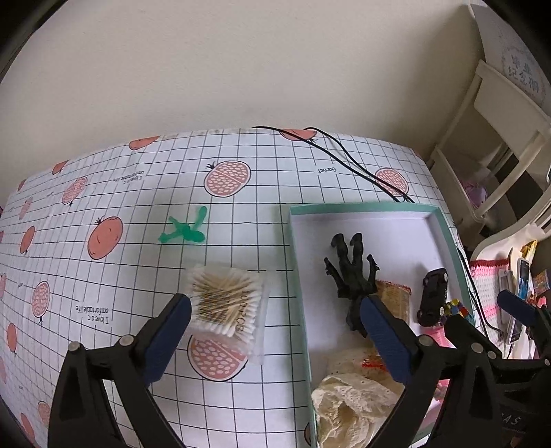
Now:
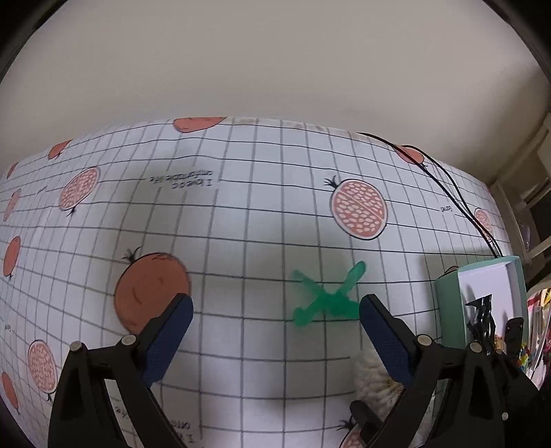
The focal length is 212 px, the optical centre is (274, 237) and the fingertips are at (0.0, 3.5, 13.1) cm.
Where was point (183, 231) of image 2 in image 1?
[124, 204]
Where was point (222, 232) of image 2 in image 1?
[142, 202]
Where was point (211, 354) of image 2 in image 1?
[124, 264]
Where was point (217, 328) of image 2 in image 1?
[129, 250]
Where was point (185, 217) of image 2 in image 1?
[126, 197]
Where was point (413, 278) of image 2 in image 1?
[261, 220]
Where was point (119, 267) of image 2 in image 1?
[92, 227]
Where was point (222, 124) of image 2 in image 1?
[156, 141]
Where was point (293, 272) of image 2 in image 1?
[171, 218]
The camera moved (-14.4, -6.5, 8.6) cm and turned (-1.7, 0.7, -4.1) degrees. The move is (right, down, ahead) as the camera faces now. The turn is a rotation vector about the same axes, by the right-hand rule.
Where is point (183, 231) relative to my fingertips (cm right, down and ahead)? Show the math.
Match in image 1: (124, 204)
Lens distortion: too large to triangulate
Depth by eye ~ 15.9 cm
Right of the camera ~ -7.3 cm
Down from the camera ~ -0.5 cm
Offset = (right, down, depth) - fingertips = (-7.3, -0.5, 15.9) - (0.0, 3.5, 13.1) = (-7.3, -4.0, 2.8) cm
Is that point where the fingertips would close? no
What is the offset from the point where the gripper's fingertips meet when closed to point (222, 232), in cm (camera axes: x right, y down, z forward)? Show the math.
Match in image 1: (142, 202)
Lens distortion: too large to triangulate
Depth by eye ~ 16.2 cm
Right of the camera = (x - centre x) * depth / focal length = (222 - 274) * 16.2 / 212 = -4.0 cm
Down from the camera = (y - centre y) * depth / focal length = (232 - 237) * 16.2 / 212 = -0.4 cm
Offset = (right, down, depth) - fingertips = (-4.0, -0.4, 16.2) - (0.0, 3.5, 13.1) = (-4.0, -3.9, 3.1) cm
Is that point where the fingertips would close? no
